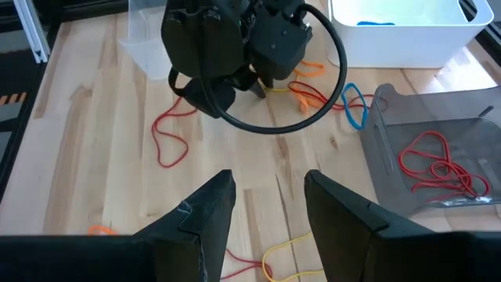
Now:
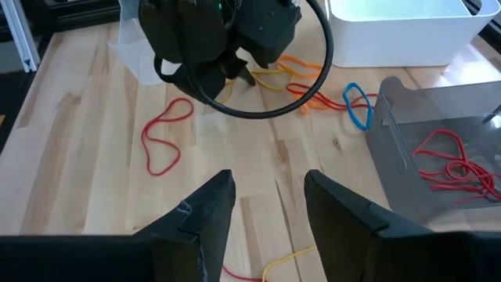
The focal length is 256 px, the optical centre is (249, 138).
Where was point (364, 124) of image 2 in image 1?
[359, 124]
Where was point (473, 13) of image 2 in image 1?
[470, 18]
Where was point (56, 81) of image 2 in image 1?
[67, 72]
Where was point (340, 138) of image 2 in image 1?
[337, 136]
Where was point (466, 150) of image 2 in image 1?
[450, 151]
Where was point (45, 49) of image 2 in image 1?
[54, 40]
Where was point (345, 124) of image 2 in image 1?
[342, 123]
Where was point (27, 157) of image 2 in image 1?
[45, 147]
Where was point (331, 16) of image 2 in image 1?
[334, 21]
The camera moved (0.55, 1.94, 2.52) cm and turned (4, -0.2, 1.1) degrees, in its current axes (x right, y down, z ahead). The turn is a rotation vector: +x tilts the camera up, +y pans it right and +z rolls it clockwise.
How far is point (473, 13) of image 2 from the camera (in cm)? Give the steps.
Match in image 1: (470, 18)
Lens distortion: small
Without the rotation = (470, 18) rotated by (-4, 0.2, -1.1) degrees = (463, 35)
Disparity in y = 35 - 13 = 22 px
Pixels from centre = 35 - 138 = -103 px
Depth = (focal length · move down - pixels from centre · move ahead) / disparity = (256 · 1.94 - (-103) · 2.52) / 22 = (496.64 - (-259.56)) / 22 = 756.2 / 22 = 34.4 cm
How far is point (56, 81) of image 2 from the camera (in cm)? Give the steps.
Match in image 1: (67, 72)
Lens distortion: small
Without the rotation = (67, 72) rotated by (-4, 0.2, -1.1) degrees = (70, 94)
Disparity in x = 70 - 56 = 14 px
Pixels from centre = 70 - 249 = -179 px
Depth = (focal length · move right - pixels from centre · move ahead) / disparity = (256 · 0.55 - (-179) · 2.52) / 14 = (140.8 - (-451.08)) / 14 = 591.88 / 14 = 42.3 cm
